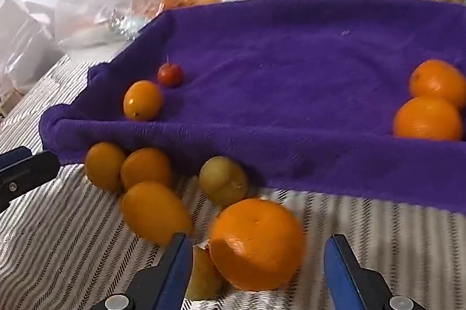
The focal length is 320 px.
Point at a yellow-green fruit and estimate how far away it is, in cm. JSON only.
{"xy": [223, 179], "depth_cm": 16.9}
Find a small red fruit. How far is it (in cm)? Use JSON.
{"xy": [170, 76], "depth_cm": 26.9}
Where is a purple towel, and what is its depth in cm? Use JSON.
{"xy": [296, 87], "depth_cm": 24.1}
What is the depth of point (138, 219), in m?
0.159
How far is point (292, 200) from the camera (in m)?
0.177
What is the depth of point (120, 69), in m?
0.278
